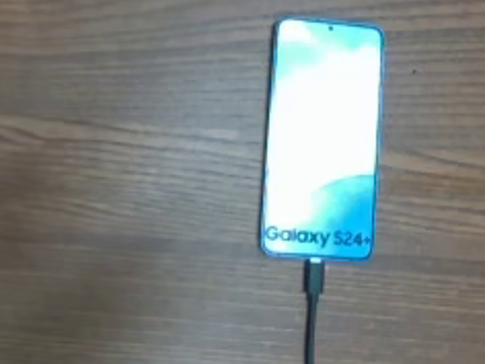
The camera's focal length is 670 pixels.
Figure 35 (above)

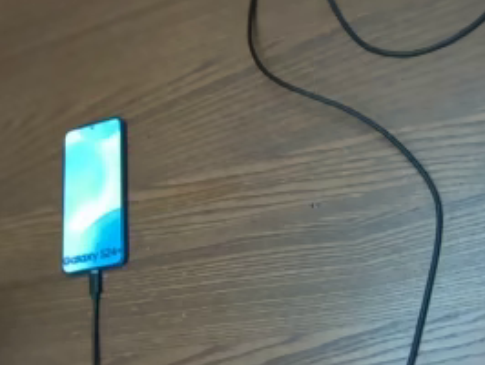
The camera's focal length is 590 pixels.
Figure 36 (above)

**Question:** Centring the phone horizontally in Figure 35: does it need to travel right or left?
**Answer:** Left

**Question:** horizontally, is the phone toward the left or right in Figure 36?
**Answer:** Left

